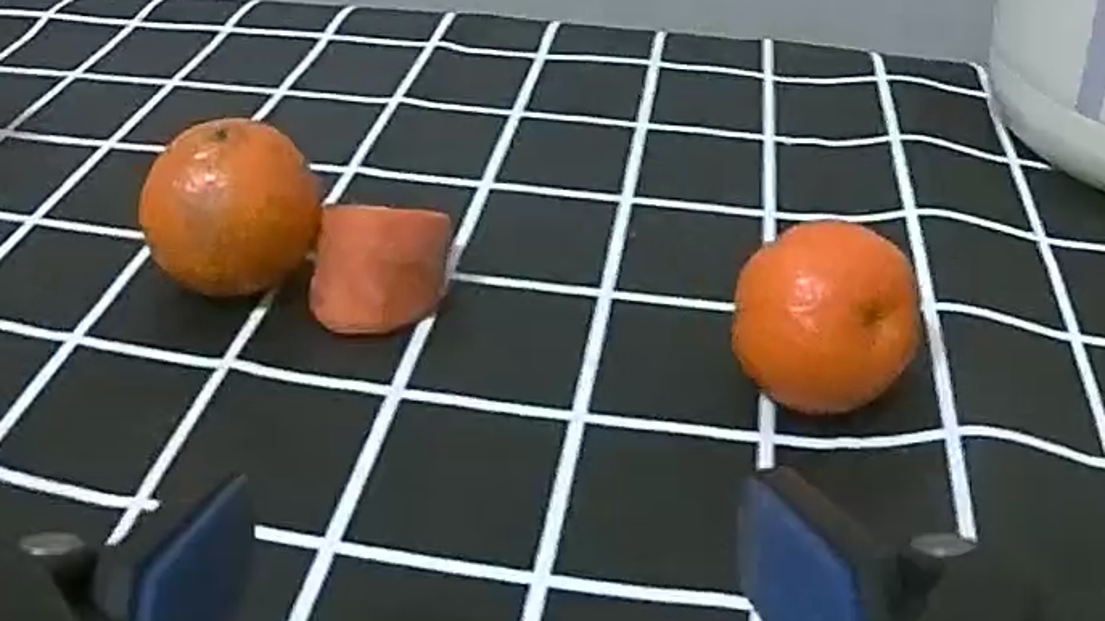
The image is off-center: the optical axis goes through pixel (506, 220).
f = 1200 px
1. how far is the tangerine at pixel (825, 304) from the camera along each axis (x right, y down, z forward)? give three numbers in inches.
(2.5, 0.7, 8.9)
